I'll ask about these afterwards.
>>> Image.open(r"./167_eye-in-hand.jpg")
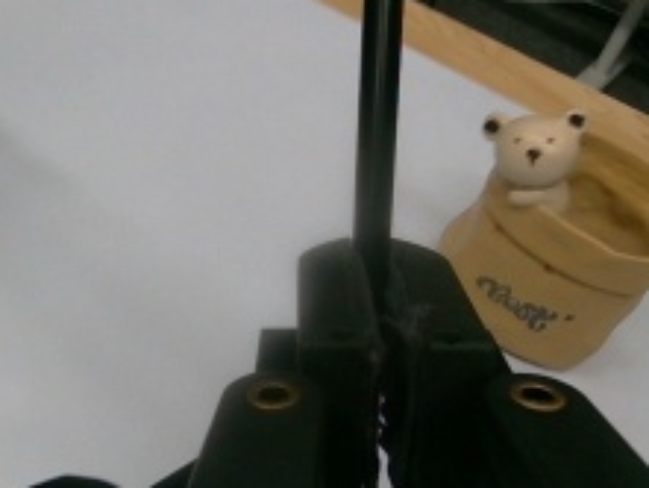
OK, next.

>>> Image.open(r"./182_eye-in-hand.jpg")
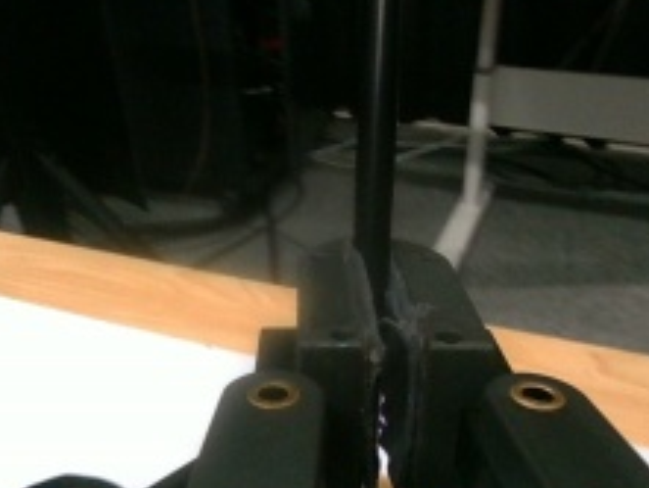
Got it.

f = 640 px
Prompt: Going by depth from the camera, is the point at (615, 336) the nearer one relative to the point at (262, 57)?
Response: Yes

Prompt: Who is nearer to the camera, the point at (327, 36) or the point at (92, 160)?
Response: The point at (92, 160), it seems.

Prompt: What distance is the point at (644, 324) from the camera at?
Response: 138.9 cm, roughly.

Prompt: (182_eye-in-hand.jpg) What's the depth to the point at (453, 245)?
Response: Its depth is about 162.1 cm.

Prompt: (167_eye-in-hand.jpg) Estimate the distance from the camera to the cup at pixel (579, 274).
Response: About 23.2 cm.

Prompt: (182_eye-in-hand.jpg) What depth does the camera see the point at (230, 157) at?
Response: About 163.6 cm.

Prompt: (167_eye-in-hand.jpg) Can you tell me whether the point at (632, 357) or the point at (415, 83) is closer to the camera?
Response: The point at (632, 357), I think.

